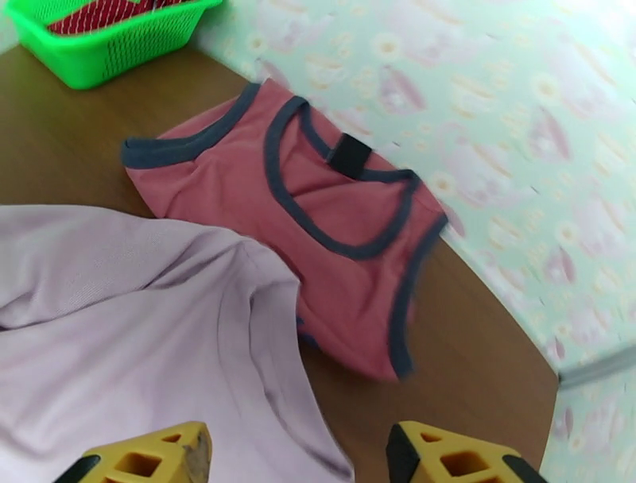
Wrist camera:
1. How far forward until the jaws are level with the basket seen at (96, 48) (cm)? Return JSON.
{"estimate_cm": 25.5}
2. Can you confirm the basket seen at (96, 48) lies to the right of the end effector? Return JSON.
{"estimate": false}
